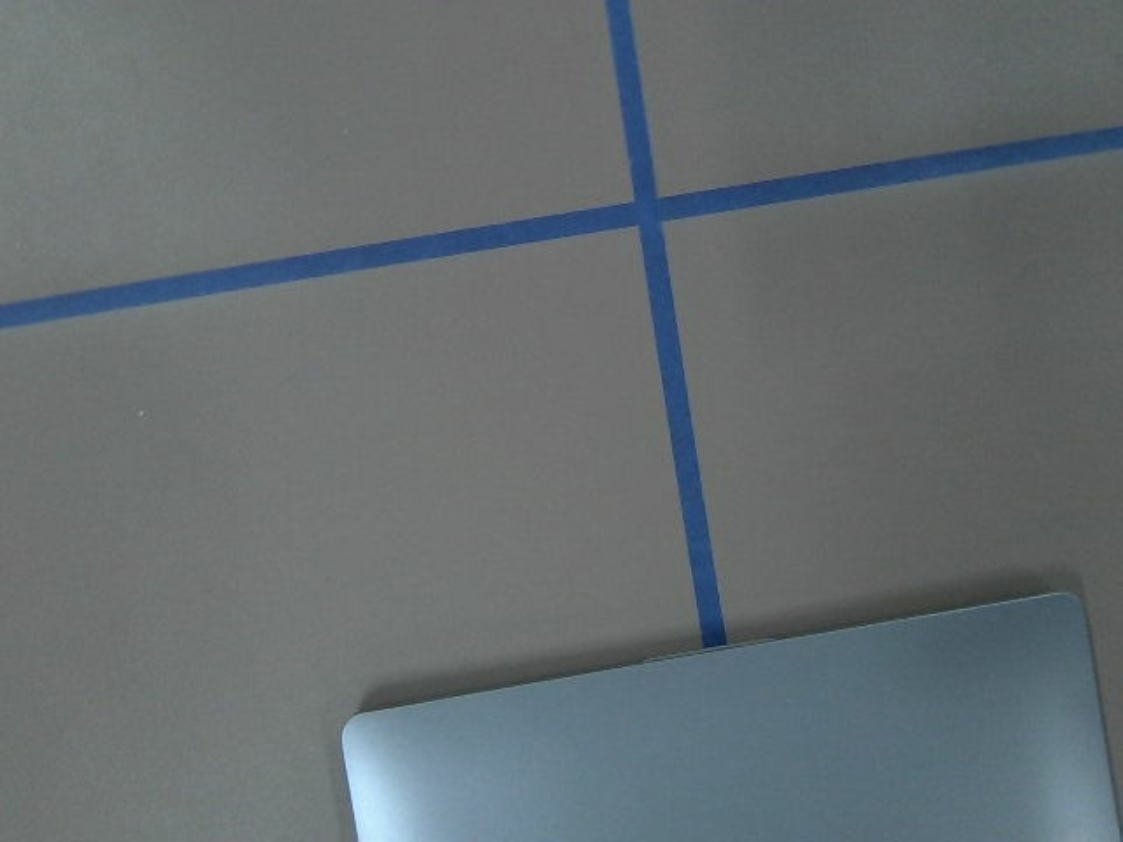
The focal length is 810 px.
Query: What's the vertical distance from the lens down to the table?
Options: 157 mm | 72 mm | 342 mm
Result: 342 mm
